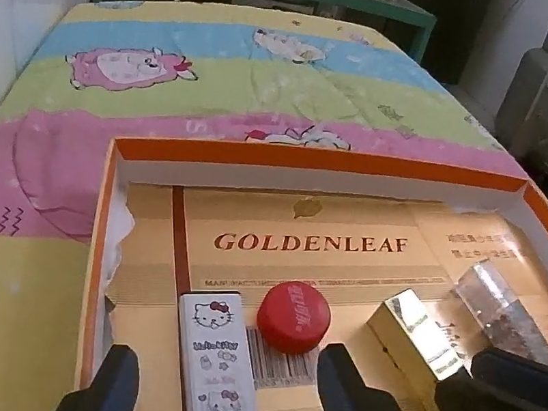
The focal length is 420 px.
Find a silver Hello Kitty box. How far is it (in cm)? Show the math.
Pixel: (218, 379)
Opposite edges: (184, 394), (254, 386)
Size in the image = sqrt((254 - 184)**2 + (394 - 386)**2) = 70 px
Physical size ~ 2.5 cm
Depth = focal length * physical size / size in the image = 420 * 2.5 / 70 = 15.0 cm
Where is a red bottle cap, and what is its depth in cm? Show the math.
Pixel: (294, 315)
Opposite edges: (276, 348), (311, 286)
Size in the image = sqrt((311 - 276)**2 + (348 - 286)**2) = 71 px
Physical size ~ 3.0 cm
Depth = focal length * physical size / size in the image = 420 * 3.0 / 71 = 17.7 cm
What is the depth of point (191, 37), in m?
0.434
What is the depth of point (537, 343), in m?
0.166
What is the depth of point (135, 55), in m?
0.379
